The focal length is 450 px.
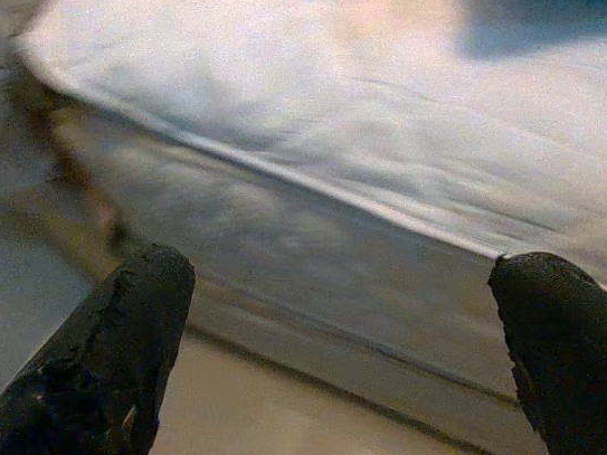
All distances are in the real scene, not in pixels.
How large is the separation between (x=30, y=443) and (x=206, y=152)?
1.106 ft

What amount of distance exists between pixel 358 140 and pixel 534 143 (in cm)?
10.8

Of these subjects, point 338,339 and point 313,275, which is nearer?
point 313,275

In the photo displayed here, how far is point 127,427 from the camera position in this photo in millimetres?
65

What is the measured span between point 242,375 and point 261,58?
0.618 m

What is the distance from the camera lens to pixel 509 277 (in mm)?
95

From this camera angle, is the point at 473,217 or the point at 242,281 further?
the point at 242,281

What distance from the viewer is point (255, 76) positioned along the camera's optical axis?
1.104ft

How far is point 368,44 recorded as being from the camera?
318 millimetres

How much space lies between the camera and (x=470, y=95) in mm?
283

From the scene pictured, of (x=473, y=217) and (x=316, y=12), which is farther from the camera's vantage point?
(x=316, y=12)

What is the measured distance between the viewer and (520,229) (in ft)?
0.903

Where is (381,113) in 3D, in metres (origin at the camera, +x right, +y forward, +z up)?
(0.052, 0.301, 0.075)

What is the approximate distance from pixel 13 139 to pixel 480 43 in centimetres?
41.6

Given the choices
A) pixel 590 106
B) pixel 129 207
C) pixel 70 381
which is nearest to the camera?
pixel 70 381

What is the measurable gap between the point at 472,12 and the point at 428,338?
278mm

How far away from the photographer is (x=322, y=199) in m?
0.339

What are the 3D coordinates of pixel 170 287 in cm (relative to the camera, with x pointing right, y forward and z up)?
(-2.6, 8.8, -1.2)

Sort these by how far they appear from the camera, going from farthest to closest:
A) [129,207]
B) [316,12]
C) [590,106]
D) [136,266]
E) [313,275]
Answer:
[129,207] > [313,275] > [316,12] > [590,106] > [136,266]

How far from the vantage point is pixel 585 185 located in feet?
0.836

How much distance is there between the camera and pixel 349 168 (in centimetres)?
31.2

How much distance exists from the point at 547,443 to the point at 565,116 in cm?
23.7

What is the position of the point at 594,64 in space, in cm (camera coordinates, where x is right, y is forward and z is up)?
(17.5, 27.0, 9.8)
